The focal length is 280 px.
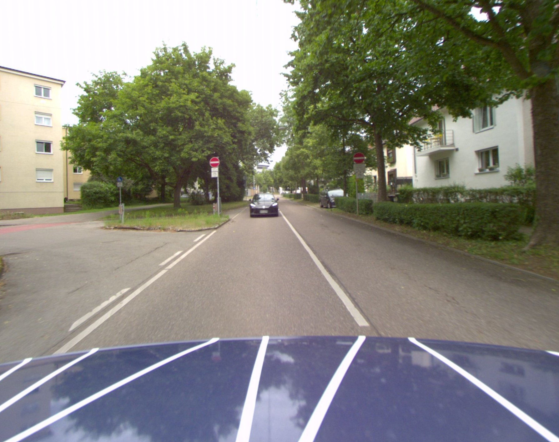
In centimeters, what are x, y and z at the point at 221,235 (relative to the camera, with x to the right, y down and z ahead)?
(-229, 55, 1114)

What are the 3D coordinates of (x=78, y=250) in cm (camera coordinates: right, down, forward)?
(-656, 93, 910)

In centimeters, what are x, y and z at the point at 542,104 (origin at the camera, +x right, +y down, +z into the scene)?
(487, -219, 535)

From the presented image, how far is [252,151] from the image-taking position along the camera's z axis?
3657cm

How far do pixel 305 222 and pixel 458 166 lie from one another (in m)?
11.1

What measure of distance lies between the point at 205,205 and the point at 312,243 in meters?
22.9

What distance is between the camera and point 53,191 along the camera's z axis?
28.3 meters

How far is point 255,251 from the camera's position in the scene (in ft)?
26.8

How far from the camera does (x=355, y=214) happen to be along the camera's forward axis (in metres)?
16.3

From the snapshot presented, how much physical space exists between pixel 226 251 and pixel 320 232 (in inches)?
166

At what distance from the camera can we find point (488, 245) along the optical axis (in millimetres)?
6857

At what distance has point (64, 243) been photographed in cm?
1028

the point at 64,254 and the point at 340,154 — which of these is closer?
the point at 64,254

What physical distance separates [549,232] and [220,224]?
11442 mm

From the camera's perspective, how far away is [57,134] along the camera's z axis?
2808 centimetres

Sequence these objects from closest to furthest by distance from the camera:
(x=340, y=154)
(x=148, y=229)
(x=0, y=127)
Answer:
(x=148, y=229)
(x=340, y=154)
(x=0, y=127)

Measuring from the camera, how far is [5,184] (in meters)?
25.5

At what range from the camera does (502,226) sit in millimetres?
6349

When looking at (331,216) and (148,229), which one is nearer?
(148,229)

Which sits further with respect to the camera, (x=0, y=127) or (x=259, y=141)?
(x=259, y=141)

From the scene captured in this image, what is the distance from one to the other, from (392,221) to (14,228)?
19953mm

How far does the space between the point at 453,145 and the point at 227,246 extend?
16534 millimetres

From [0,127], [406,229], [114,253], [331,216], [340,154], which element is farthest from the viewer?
[0,127]
